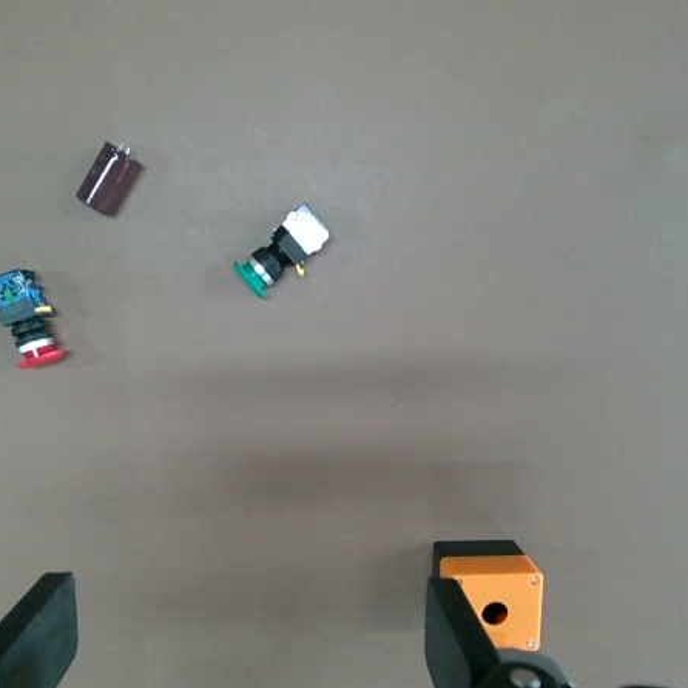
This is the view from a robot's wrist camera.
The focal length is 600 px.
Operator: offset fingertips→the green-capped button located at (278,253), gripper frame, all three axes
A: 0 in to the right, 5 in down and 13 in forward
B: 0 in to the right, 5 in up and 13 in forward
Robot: B: 0 in to the right, 5 in up and 13 in forward
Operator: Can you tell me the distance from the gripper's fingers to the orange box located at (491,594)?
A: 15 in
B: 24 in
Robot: A: 15 in
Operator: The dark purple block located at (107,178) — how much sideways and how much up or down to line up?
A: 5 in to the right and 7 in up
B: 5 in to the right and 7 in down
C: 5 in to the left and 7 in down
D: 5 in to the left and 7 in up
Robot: D: 5 in to the left and 7 in up
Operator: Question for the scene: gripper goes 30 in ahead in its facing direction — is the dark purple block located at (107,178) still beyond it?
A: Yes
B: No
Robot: B: No
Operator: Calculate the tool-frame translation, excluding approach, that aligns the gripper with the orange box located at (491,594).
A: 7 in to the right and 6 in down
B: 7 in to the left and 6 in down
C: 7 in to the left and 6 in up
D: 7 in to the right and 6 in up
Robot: A: 7 in to the right and 6 in down
